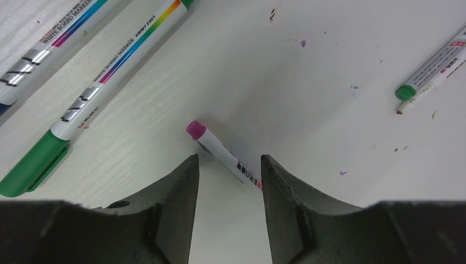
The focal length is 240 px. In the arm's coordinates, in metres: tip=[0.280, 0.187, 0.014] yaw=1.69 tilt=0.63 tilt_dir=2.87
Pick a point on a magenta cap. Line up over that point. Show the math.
Magenta cap: at (196, 129)
Spot straight below the gripper: (229, 159)
Offset right in the image ~ -0.020 m
Offset up in the image ~ 0.021 m
Image right, in the arm's axes = (cos(yaw), sin(yaw)) = (cos(1.69), sin(1.69)) = (-0.119, 0.993)
Image up, in the arm's axes = (-sin(yaw), cos(yaw)) = (-0.993, -0.119)
Move = offset right * image right + offset up * image up = -0.020 * (-0.119, 0.993) + 0.021 * (-0.993, -0.119) = (-0.018, -0.022) m
New position = tip + move = (0.280, 0.187) + (-0.018, -0.022) = (0.262, 0.165) m
Length of the move = sqrt((-0.018)**2 + (-0.022)**2) = 0.028 m
Already lined up (within 0.02 m)? 0.028 >= 0.02, so no
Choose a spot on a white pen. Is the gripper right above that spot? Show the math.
White pen: at (89, 11)
Spot straight below the gripper: (229, 159)
Offset right in the image ~ -0.065 m
Offset up in the image ~ 0.081 m
Image right, in the arm's axes = (cos(yaw), sin(yaw)) = (cos(1.69), sin(1.69)) = (-0.119, 0.993)
Image up, in the arm's axes = (-sin(yaw), cos(yaw)) = (-0.993, -0.119)
Move = offset right * image right + offset up * image up = -0.065 * (-0.119, 0.993) + 0.081 * (-0.993, -0.119) = (-0.073, -0.074) m
New position = tip + move = (0.280, 0.187) + (-0.073, -0.074) = (0.207, 0.113) m
Length of the move = sqrt((-0.073)**2 + (-0.074)**2) = 0.104 m
Lined up (within 0.02 m)? 0.104 >= 0.02, so no
